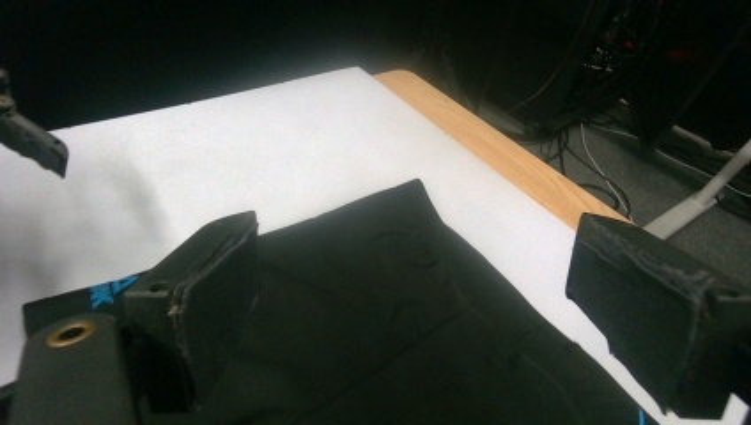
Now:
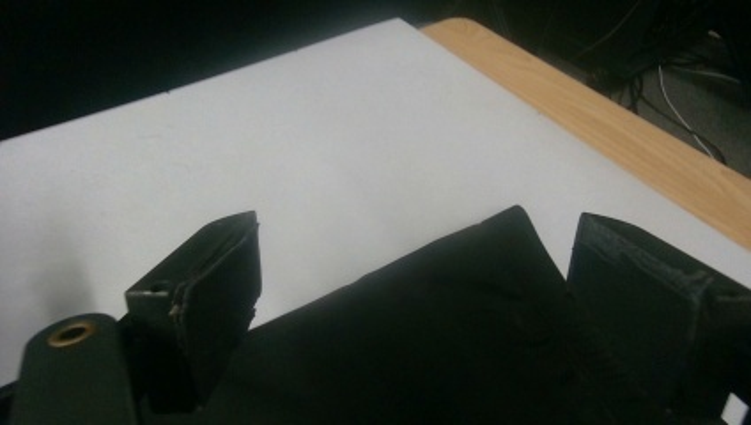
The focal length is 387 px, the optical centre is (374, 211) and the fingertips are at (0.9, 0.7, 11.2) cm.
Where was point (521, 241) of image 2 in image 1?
[417, 200]
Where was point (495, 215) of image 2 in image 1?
[400, 184]
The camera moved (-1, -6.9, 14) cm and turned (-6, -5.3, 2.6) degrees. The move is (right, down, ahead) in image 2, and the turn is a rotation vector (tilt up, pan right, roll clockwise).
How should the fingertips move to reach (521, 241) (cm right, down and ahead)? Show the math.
Same point in image 1: (417, 200)
Lens distortion: small
Corrected for the turn = (417, 200) rotated by (6, 5.3, -2.6) degrees = (453, 156)
Shift in y = 156 − 241 = -85 px
Pixels from centre = 156 − 211 = -55 px
Depth = (focal length × move down − pixels from centre × move ahead) ÷ shift = (387 × (-6.9) − (-55) × 14) ÷ (-85) = (-2670.3 − (-770)) ÷ (-85) = -1900.3 ÷ (-85) = 22.4 cm
Right of the camera = (x − centre x) × depth ÷ focal length = (521 − 374) × 22.4 ÷ 387 = 8.5 cm
Down from the camera = (y − centre y) × depth ÷ focal length = (241 − 211) × 22.4 ÷ 387 = 1.7 cm
Offset = (right, down, depth) − fingertips = (8.5, 1.7, 22.4) − (0.9, 0.7, 11.2) = (7.6, 1.0, 11.2) cm
Between the fingers? no
